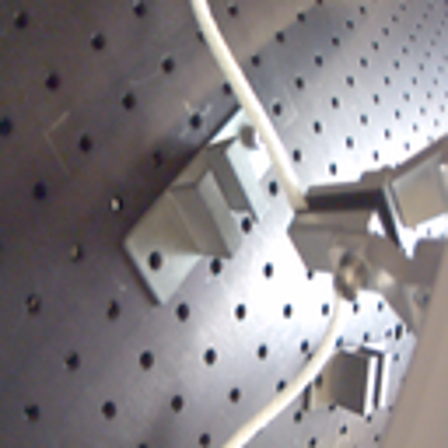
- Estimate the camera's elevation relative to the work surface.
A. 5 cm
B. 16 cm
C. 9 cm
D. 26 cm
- B. 16 cm
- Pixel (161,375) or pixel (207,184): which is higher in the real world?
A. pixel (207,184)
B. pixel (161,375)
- A. pixel (207,184)
